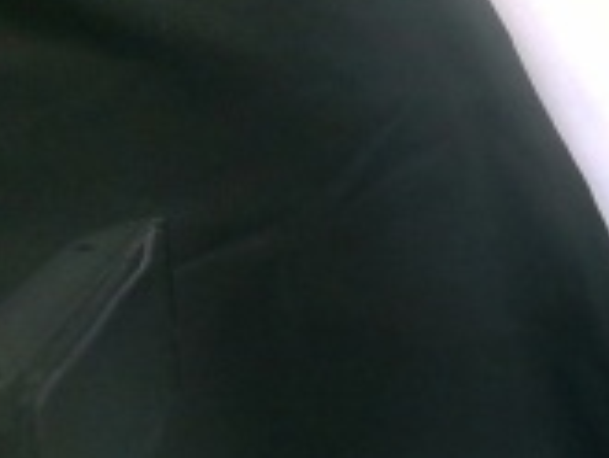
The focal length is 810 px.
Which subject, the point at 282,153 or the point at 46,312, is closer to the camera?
the point at 46,312

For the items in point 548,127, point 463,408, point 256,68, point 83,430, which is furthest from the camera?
point 256,68

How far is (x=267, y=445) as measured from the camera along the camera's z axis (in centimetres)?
14.0

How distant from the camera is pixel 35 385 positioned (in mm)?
68

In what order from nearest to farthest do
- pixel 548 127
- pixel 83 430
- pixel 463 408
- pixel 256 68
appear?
pixel 83 430
pixel 463 408
pixel 548 127
pixel 256 68

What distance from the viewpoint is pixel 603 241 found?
0.464ft

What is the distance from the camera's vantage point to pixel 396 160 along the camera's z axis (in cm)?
17.0

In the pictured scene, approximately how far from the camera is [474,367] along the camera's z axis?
0.136m

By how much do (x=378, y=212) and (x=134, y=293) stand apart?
86 millimetres

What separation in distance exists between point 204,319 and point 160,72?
0.074m

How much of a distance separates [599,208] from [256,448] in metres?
0.076

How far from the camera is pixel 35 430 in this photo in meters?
0.066

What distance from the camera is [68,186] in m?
0.194

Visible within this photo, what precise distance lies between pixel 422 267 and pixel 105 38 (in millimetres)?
115

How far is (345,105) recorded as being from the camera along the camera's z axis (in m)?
0.182

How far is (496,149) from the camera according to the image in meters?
0.165

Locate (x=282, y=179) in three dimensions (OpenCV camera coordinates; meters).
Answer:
(-0.004, -0.011, 0.177)

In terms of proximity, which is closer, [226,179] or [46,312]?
[46,312]

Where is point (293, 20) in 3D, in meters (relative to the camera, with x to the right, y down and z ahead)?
(-0.002, -0.053, 0.204)

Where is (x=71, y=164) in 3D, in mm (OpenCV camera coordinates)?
(-54, -16, 199)

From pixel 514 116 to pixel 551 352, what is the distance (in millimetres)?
58

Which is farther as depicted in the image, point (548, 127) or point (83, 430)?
point (548, 127)

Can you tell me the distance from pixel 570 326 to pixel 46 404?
0.094 metres
